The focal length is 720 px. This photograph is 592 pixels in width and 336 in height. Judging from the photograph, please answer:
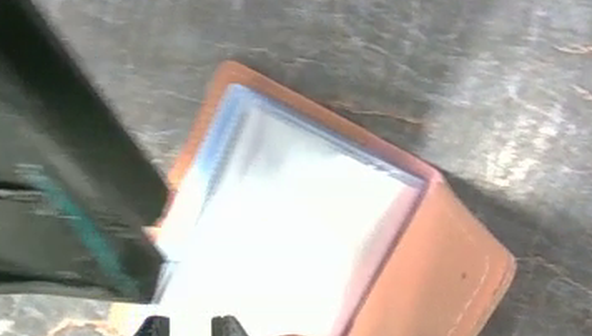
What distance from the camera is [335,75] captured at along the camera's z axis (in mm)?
222

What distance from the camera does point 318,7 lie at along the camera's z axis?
0.227m

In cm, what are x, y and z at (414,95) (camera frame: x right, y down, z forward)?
(3.2, -1.9, 20.8)

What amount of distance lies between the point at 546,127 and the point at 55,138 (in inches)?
4.67

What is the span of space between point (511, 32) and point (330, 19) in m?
0.054

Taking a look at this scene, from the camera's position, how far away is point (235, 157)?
226 millimetres

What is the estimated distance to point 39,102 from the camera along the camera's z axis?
0.482ft

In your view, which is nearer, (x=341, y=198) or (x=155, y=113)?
(x=341, y=198)

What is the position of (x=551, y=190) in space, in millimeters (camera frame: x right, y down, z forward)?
(62, 6, 186)

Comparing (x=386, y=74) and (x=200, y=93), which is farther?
(x=200, y=93)

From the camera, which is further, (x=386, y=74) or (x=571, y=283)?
(x=386, y=74)

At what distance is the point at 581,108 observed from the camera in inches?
7.27

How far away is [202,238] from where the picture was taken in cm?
23.3

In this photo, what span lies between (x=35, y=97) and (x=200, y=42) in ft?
0.364

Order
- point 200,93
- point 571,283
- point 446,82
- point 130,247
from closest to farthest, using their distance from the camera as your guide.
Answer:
point 130,247, point 571,283, point 446,82, point 200,93

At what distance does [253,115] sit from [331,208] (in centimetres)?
3.9

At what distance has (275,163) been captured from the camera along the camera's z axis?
22.1 cm

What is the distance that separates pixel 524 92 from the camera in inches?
7.57

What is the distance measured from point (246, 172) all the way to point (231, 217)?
0.015 metres

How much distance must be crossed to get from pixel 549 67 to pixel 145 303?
4.51 inches

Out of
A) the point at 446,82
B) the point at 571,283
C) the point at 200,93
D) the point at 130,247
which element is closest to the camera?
the point at 130,247

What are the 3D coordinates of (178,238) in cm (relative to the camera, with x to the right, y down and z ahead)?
(-4.0, 2.4, 23.9)

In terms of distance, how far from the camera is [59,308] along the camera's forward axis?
0.281m
